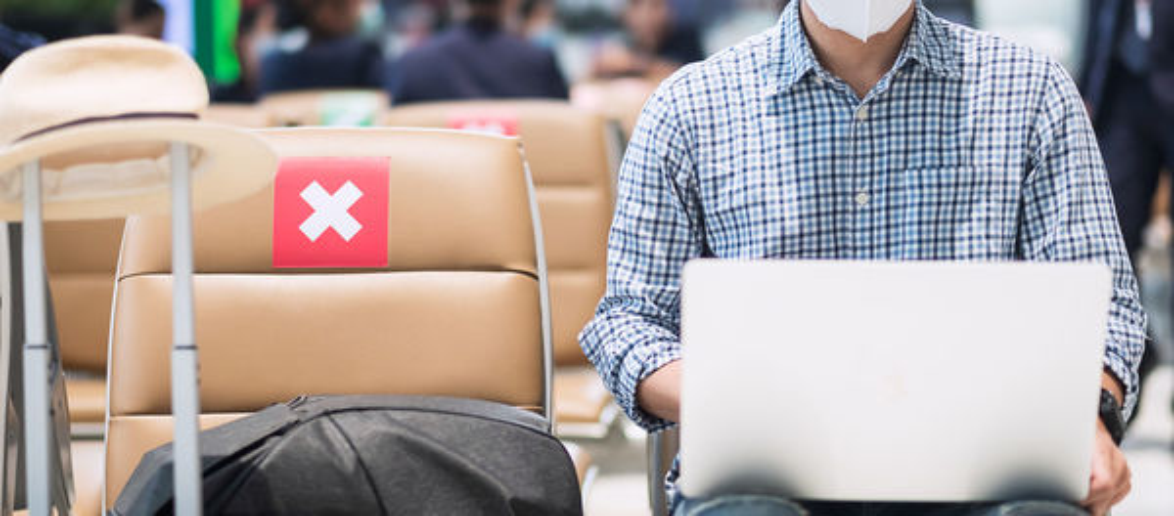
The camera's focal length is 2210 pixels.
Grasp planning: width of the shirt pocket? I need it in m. 0.1
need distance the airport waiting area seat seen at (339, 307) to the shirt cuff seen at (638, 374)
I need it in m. 0.4
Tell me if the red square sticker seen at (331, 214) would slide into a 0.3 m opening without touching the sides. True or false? true
